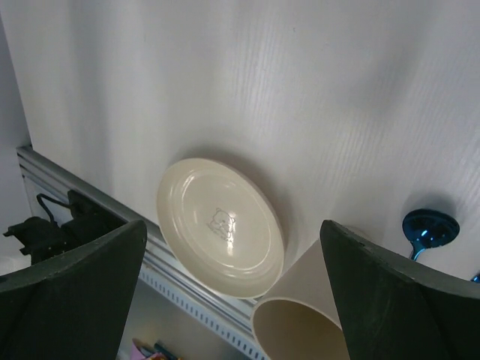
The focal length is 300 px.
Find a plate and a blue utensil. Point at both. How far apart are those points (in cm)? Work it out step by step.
Plate: at (219, 223), depth ≈ 39.3 cm
Blue utensil: at (429, 229), depth ≈ 23.3 cm
Gap across the image ≈ 18.0 cm
Depth gap = 39.3 - 23.3 = 16.0 cm
Total distance = √(gap across the image² + depth gap²) = √(18.0² + 16.0²) = 24.1 cm
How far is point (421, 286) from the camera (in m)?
0.070
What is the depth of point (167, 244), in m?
0.439
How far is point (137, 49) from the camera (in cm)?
35.4
